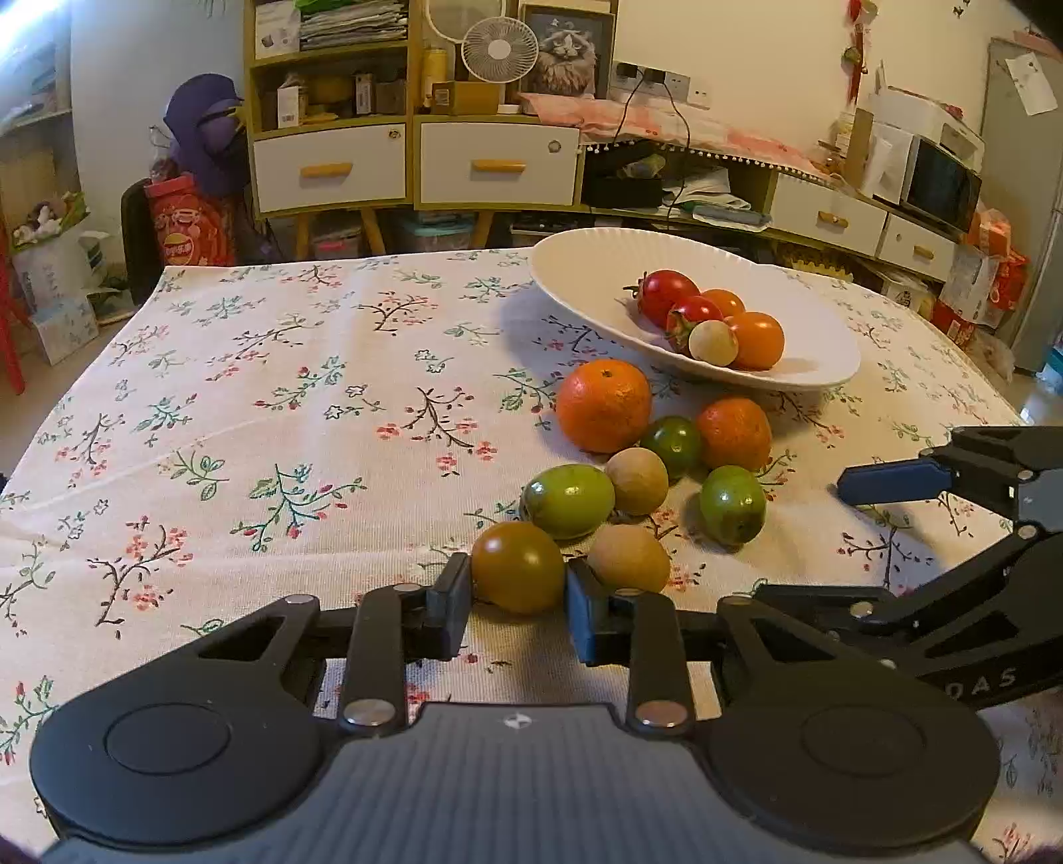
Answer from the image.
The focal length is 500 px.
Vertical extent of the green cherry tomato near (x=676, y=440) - 0.020 m
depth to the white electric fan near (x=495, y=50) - 0.897 m
